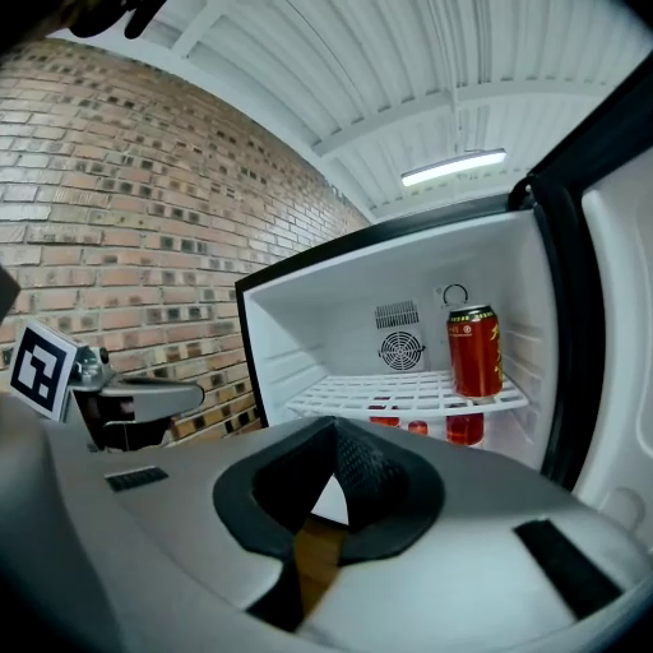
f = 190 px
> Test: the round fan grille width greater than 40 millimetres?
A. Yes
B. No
A
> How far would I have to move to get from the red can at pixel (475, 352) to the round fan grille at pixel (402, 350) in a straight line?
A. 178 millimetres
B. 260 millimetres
A
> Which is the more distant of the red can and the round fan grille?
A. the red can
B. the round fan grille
B
